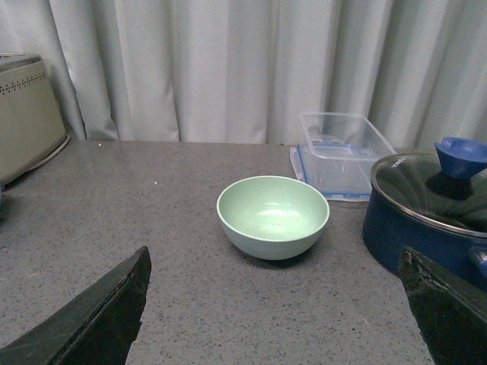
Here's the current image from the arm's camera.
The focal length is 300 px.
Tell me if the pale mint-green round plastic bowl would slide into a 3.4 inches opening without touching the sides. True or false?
False
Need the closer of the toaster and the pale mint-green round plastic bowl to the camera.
The pale mint-green round plastic bowl
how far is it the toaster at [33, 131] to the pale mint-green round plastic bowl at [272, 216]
Approx. 19.4 inches
